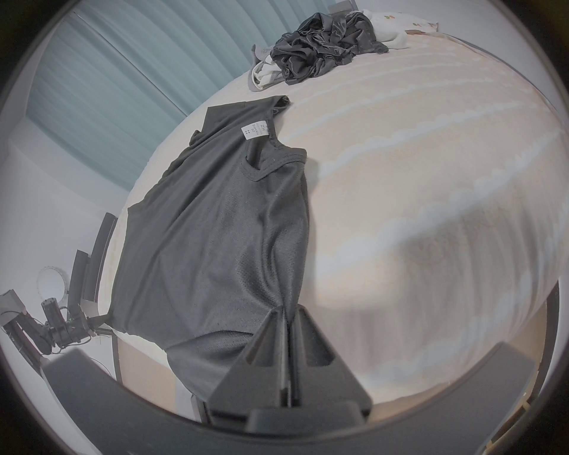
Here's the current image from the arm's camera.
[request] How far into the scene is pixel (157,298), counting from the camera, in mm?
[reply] 148 mm
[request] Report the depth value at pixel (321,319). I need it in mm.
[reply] 83 mm
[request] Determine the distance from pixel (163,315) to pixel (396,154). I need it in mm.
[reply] 283 mm
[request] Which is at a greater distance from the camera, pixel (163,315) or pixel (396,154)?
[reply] pixel (163,315)
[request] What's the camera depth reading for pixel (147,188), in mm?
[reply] 480 mm
